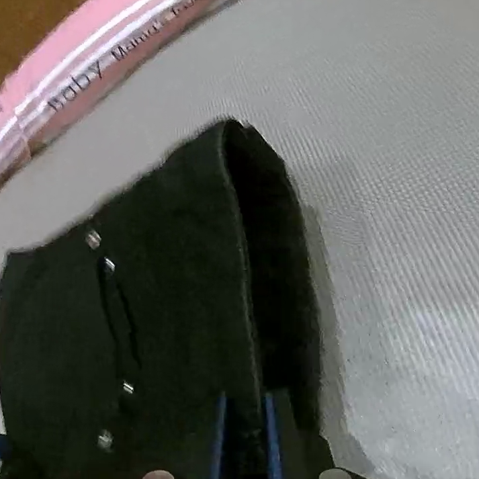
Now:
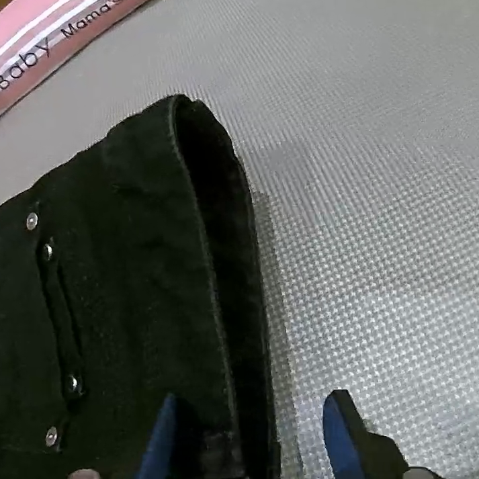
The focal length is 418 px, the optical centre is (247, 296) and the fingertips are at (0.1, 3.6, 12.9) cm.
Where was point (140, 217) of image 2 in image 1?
[192, 236]
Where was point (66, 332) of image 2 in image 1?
[124, 345]
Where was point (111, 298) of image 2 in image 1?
[166, 312]
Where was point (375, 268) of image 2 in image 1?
[423, 284]
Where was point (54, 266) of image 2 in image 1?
[113, 282]
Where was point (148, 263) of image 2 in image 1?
[200, 278]
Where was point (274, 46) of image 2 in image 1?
[319, 62]
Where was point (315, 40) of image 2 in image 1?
[358, 56]
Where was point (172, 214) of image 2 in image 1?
[220, 233]
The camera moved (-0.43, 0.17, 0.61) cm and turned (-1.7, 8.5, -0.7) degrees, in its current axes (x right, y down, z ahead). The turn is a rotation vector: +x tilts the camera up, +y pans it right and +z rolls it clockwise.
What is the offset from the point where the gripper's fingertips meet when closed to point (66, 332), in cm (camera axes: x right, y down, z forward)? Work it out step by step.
In image 1: (124, 345)
Lens distortion: too large to triangulate
Estimated depth ≈ 17.3 cm
Right of the camera ≈ -8.1 cm
Down from the camera ≈ 1.6 cm
From the fingertips = (right, down, depth) − fingertips = (-8.1, 1.6, 17.3) − (0.1, 3.6, 12.9) = (-8.2, -2.0, 4.4) cm
Would the fingertips close on that exact spot? no
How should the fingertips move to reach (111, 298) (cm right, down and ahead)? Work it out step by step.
In image 1: (166, 312)
Lens distortion: too large to triangulate
Estimated depth ≈ 16.3 cm
Right of the camera ≈ -5.5 cm
Down from the camera ≈ 0.1 cm
From the fingertips = (right, down, depth) − fingertips = (-5.5, 0.1, 16.3) − (0.1, 3.6, 12.9) = (-5.6, -3.5, 3.4) cm
Would the fingertips close on that exact spot? no
